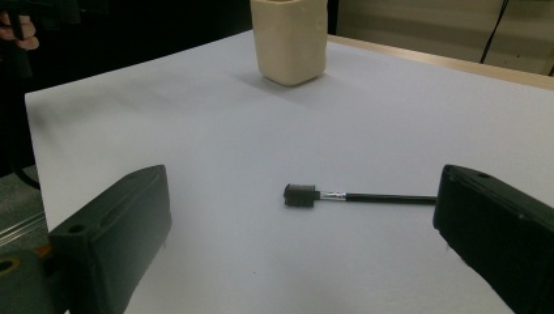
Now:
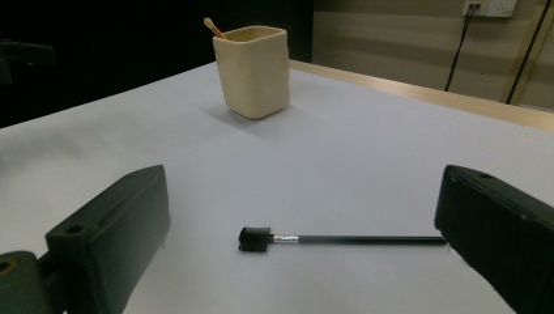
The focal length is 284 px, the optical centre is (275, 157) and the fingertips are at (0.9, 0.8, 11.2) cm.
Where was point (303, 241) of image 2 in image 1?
[350, 198]
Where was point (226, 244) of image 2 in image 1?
[271, 199]
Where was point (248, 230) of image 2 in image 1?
[293, 187]
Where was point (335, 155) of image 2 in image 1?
[374, 121]
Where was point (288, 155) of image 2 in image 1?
[326, 120]
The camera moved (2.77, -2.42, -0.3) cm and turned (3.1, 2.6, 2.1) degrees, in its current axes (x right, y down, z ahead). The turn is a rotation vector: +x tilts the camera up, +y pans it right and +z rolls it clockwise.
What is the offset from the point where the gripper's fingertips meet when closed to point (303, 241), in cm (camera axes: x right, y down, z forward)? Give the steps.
Match in image 1: (350, 198)
Lens distortion: small
Without the rotation = (350, 198) rotated by (-3.1, -2.6, -2.1) degrees = (339, 211)
Shift in x = 339 - 303 = 36 px
Pixels from centre = 339 - 275 = 64 px
Depth = (focal length * move right - pixels from centre * move ahead) / shift = (284 * 2.77 - 64 * (-0.3)) / 36 = (786.68 - (-19.2)) / 36 = 805.88 / 36 = 22.4 cm
Right of the camera = (x - centre x) * depth / focal length = (303 - 275) * 22.4 / 284 = 2.2 cm
Down from the camera = (y - centre y) * depth / focal length = (241 - 157) * 22.4 / 284 = 6.6 cm
From the fingertips = (right, down, depth) - fingertips = (2.2, 6.6, 22.4) - (0.9, 0.8, 11.2) = (1.3, 5.8, 11.2) cm
Would the fingertips close on that exact spot? no
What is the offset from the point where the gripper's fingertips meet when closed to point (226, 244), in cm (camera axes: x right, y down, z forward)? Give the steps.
Match in image 1: (271, 199)
Lens distortion: small
Without the rotation = (271, 199) rotated by (-3.1, -2.6, -2.1) degrees = (260, 215)
Shift in x = 260 - 226 = 34 px
Pixels from centre = 260 - 275 = -15 px
Depth = (focal length * move right - pixels from centre * move ahead) / shift = (284 * 2.77 - (-15) * (-0.3)) / 34 = (786.68 - 4.5) / 34 = 782.18 / 34 = 23.0 cm
Right of the camera = (x - centre x) * depth / focal length = (226 - 275) * 23.0 / 284 = -4.0 cm
Down from the camera = (y - centre y) * depth / focal length = (244 - 157) * 23.0 / 284 = 7.0 cm
From the fingertips = (right, down, depth) - fingertips = (-4.0, 7.0, 23.0) - (0.9, 0.8, 11.2) = (-4.9, 6.2, 11.8) cm
Would the fingertips close on that exact spot? no
